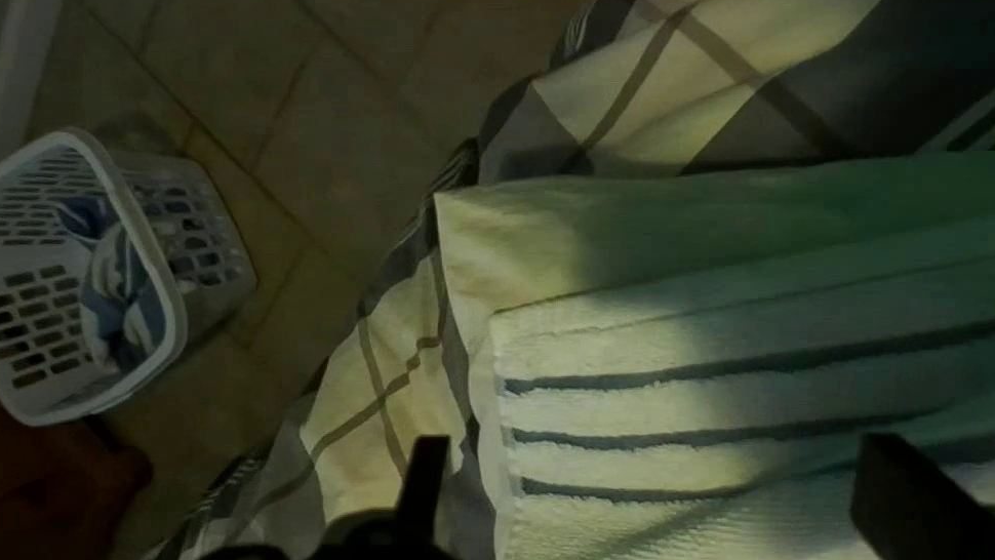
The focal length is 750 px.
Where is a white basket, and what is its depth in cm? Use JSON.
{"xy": [7, 260], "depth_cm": 148.6}
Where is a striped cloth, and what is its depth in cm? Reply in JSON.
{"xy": [705, 77], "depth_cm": 33.8}
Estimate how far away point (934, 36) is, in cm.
28.2
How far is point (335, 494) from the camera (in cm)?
50.1
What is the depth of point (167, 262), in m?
1.213
